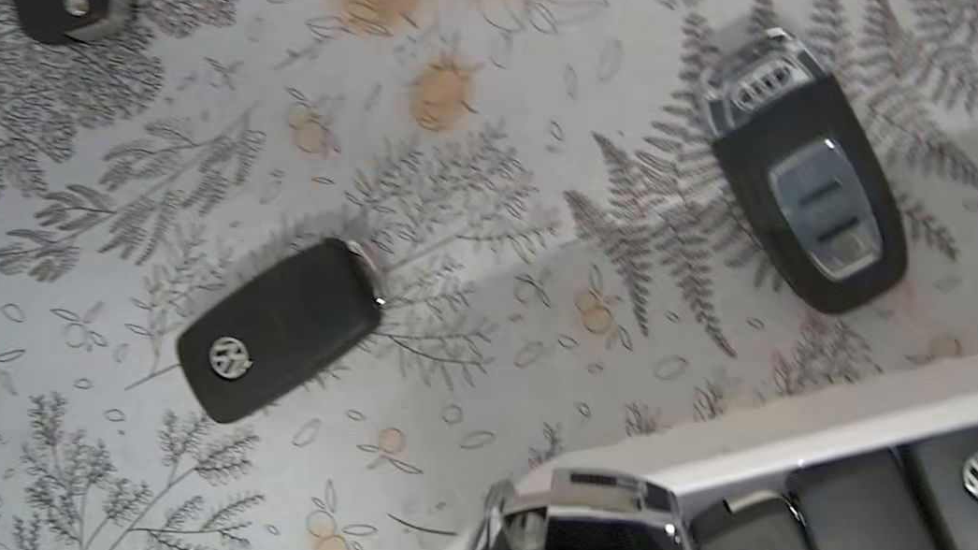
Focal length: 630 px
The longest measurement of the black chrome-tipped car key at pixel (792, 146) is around 7.7 centimetres.
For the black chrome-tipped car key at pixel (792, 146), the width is 3.9 centimetres.
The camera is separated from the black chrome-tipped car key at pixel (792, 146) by 18.0 centimetres.
